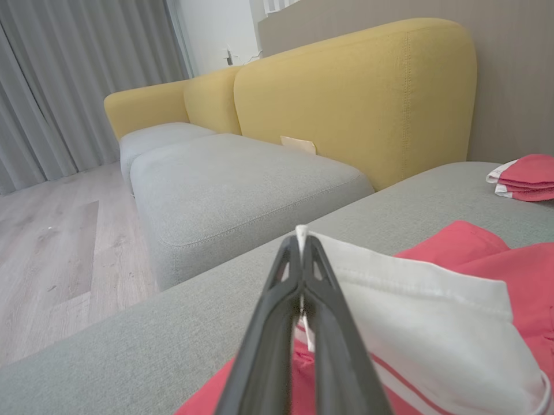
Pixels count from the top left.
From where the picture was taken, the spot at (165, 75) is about 133.1in away.
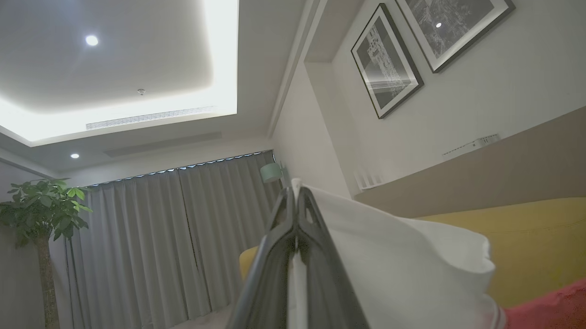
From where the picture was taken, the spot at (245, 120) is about 130.4in away.
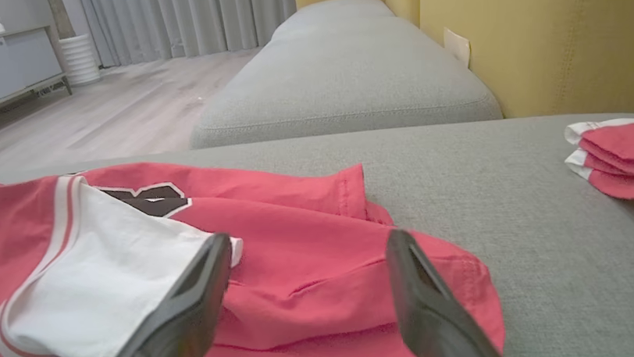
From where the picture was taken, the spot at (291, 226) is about 9.0in away.
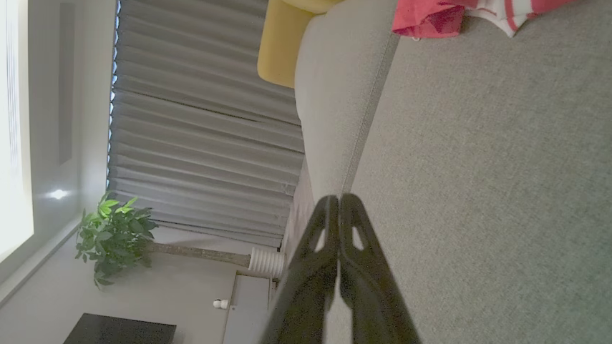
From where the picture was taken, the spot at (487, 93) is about 7.9in away.
